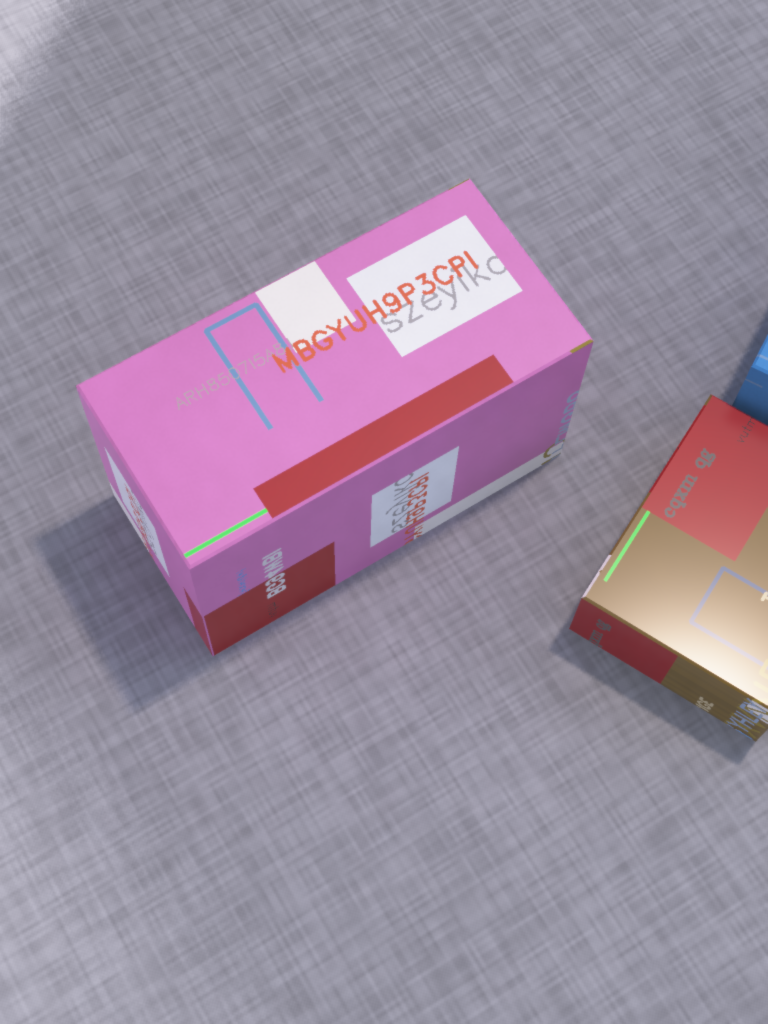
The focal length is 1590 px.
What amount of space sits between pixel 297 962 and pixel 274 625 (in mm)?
105

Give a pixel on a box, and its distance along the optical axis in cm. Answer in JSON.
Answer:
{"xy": [338, 412], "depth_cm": 44.8}

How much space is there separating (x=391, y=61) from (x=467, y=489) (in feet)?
0.61

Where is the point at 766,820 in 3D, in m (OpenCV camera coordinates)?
(0.117, 0.095, 0.487)

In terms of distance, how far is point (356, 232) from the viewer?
22.24 inches

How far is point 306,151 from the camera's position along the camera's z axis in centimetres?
57.8

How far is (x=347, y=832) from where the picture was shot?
48.3cm

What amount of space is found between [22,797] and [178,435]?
0.419ft

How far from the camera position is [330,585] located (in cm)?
51.0

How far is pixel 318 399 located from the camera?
45.0cm

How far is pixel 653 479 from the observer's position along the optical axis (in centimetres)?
53.0

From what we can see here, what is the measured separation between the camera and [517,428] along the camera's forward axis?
486mm

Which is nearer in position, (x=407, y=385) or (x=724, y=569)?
(x=407, y=385)

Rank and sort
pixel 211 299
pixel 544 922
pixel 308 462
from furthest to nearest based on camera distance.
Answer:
pixel 211 299
pixel 544 922
pixel 308 462

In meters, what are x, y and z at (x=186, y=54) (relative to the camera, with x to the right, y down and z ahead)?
(-0.074, -0.171, 0.593)

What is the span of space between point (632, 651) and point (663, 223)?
167 millimetres

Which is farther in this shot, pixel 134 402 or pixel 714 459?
pixel 714 459

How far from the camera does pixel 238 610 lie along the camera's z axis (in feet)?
1.58
